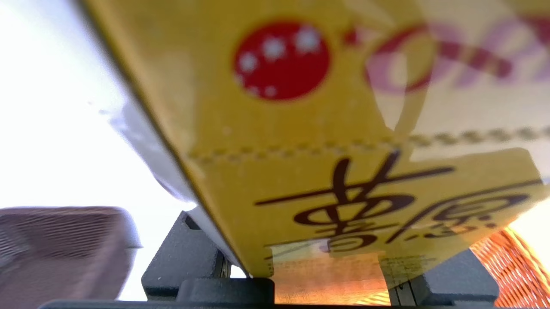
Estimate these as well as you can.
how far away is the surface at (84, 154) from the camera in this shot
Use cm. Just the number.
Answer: 36.6
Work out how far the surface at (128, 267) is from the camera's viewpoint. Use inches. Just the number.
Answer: 17.9
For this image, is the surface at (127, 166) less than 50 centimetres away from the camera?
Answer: yes
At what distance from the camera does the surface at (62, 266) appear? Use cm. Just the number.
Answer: 47.1
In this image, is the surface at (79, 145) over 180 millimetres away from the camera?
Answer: yes
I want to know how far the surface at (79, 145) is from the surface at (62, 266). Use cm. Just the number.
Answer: 25.7
